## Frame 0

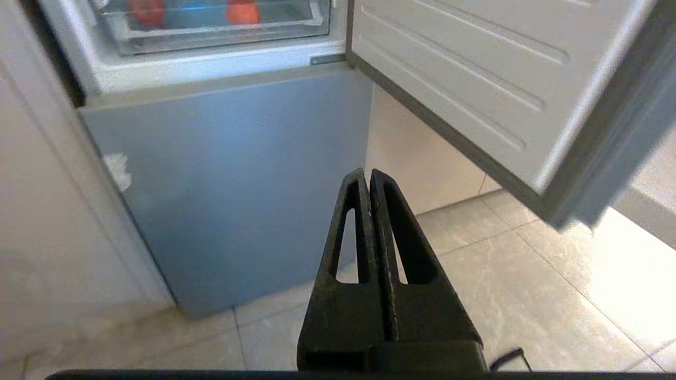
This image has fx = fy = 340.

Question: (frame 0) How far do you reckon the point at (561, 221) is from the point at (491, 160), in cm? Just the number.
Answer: 11.6

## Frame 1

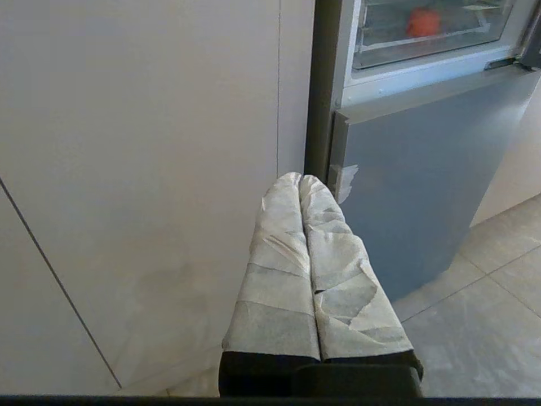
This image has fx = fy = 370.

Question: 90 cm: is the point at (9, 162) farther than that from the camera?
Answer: No

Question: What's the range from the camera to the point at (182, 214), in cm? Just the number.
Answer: 68.7

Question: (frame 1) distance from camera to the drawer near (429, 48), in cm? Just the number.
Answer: 82.7

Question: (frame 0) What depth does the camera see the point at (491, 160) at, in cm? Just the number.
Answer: 47.3

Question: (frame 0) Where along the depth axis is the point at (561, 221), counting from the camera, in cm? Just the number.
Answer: 42.8

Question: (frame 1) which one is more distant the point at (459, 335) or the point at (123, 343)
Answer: point at (459, 335)

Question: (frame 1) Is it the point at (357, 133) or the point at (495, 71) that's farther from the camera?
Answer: point at (495, 71)

